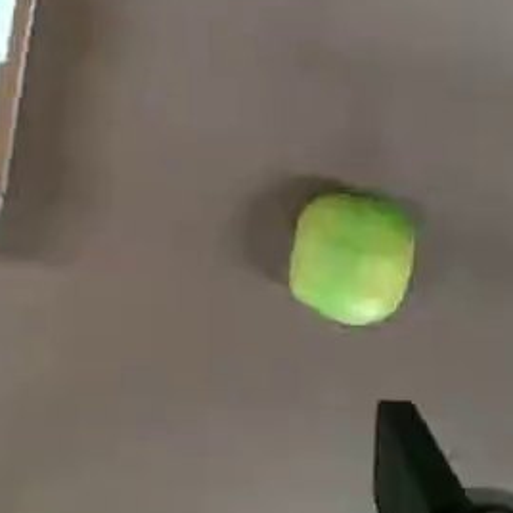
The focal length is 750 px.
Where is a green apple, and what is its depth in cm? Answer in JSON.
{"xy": [351, 255], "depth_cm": 44.0}
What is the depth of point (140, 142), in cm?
49.3
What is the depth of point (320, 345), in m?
0.53
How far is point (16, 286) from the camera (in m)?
0.53
